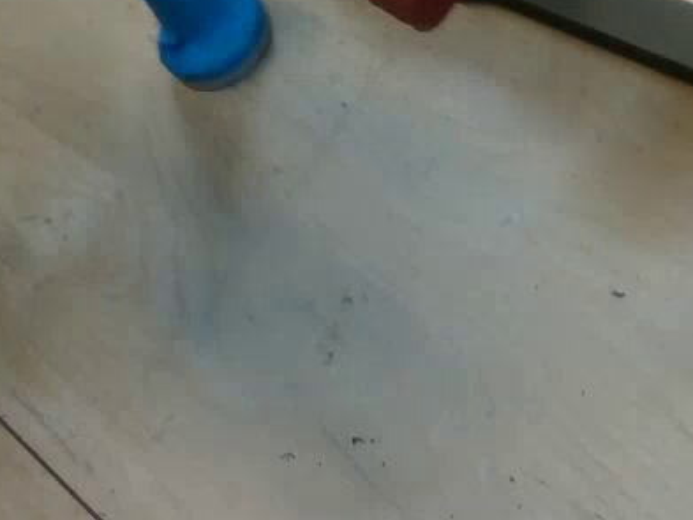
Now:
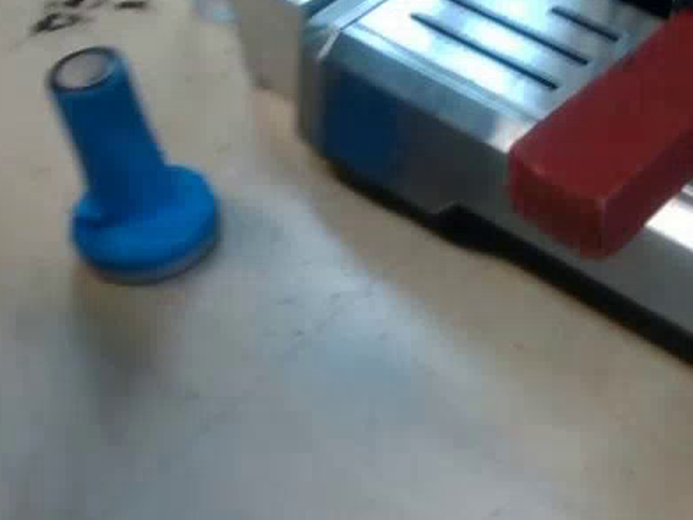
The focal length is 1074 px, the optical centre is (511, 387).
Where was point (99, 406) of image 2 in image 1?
[212, 192]
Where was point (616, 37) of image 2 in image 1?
out of view
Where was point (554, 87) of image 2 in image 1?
out of view
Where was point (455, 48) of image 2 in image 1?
out of view
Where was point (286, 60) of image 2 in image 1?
out of view
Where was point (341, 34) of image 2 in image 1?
out of view
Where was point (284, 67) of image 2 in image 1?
out of view
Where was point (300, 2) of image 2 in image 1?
out of view
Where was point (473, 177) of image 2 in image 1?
out of view
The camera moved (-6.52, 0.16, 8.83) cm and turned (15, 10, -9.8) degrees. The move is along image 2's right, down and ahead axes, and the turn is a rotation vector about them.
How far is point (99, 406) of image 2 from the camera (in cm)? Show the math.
Same point in image 1: (212, 192)
Lens distortion: small
With the camera's turn undone = (212, 192) rotated by (-15, -10, 9.8) degrees = (22, 405)
Shift in x = 22 - 99 = -77 px
Pixels from centre = 22 - 511 = -489 px
Depth = (focal length * move right - pixels from centre * move ahead) / shift = (1074 * (-6.52) - (-489) * 8.83) / (-77) = (-7002.48 - (-4317.87)) / (-77) = -2684.61 / (-77) = 34.9 cm
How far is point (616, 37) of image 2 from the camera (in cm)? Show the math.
Same point in image 1: out of view, so can't triangulate
Depth ≈ 36.1 cm
